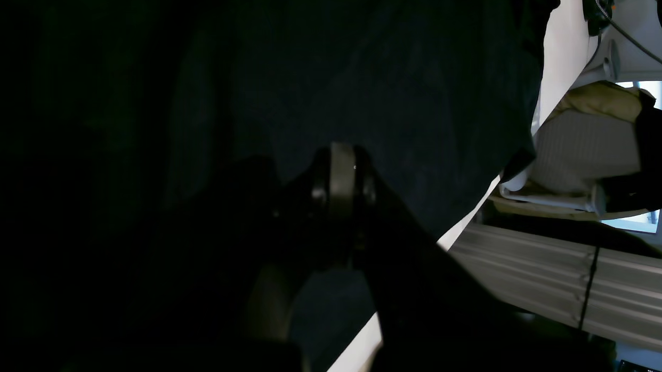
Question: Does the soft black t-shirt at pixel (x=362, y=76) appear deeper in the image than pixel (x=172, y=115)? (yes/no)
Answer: yes

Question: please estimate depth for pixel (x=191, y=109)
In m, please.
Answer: About 0.131 m.

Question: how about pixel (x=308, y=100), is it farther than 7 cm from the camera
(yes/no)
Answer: yes

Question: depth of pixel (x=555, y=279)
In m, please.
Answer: It's roughly 0.278 m from the lens.

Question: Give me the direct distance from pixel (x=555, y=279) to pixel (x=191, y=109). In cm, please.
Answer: About 34.4 cm, straight-line.

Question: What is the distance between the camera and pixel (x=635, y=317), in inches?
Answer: It's 9.1 in away.

